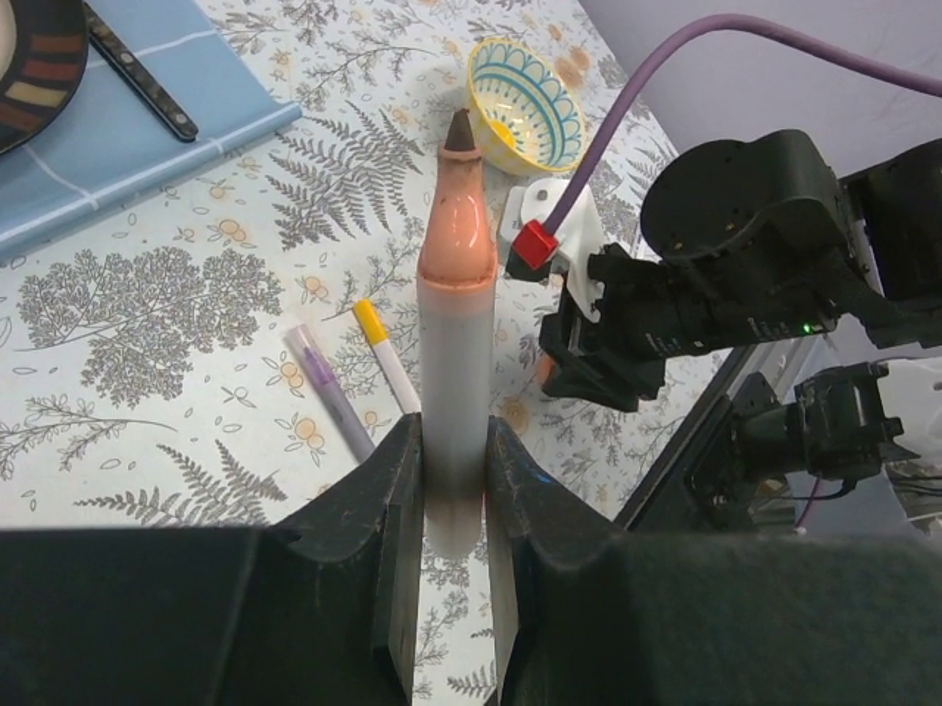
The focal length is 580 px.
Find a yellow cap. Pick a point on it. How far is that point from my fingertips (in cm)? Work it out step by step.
Where the fingertips would meet: at (454, 428), depth ≈ 14.9 cm
Yellow cap: at (364, 312), depth ≈ 37.7 cm
Ahead = object depth - fingertip depth = 37.7 - 14.9 = 22.8 cm
Right of the fingertips ≈ -6.1 cm
Down from the fingertips ≈ -4.8 cm
Total distance = sqrt(ahead^2 + right^2 + down^2) = sqrt(22.8^2 + (-6.1)^2 + (-4.8)^2) = 24.1 cm
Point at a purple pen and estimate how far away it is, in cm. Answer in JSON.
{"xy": [299, 339], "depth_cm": 34.4}
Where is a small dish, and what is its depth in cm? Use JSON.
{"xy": [527, 124], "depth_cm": 51.9}
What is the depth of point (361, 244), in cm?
40.0
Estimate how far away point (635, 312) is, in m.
0.335
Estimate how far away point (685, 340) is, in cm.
32.2
